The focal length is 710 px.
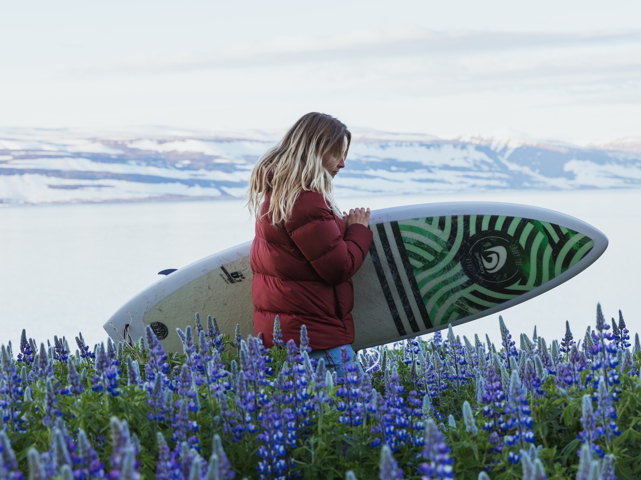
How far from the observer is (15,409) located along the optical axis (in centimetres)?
267

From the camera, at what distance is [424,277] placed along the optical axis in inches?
186

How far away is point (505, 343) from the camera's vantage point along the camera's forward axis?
3.84 m

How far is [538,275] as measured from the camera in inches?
187

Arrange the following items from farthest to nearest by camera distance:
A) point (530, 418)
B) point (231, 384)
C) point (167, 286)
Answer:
point (167, 286), point (231, 384), point (530, 418)

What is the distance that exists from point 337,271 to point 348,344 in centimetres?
47

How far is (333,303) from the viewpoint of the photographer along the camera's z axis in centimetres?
371

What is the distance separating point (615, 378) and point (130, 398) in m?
1.72

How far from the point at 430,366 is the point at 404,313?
1027 millimetres

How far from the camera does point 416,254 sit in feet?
15.5

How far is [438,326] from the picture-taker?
15.8 feet

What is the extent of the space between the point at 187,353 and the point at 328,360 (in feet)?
3.16

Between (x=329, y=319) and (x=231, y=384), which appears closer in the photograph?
(x=231, y=384)

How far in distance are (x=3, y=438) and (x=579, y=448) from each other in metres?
1.79

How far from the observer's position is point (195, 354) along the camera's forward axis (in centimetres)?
287

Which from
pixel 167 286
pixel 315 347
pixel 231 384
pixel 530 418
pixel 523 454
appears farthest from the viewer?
pixel 167 286

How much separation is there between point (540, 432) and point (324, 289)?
144 cm

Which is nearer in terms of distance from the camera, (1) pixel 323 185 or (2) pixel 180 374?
(2) pixel 180 374

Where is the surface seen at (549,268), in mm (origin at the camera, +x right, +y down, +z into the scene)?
(1538, 192, 4767)

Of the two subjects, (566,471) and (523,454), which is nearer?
(523,454)

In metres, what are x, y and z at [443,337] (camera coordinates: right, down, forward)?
(0.87, 0.69, 5.03)

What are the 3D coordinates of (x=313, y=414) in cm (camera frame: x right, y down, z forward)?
(-3, 63, 259)

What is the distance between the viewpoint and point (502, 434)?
2.60 m
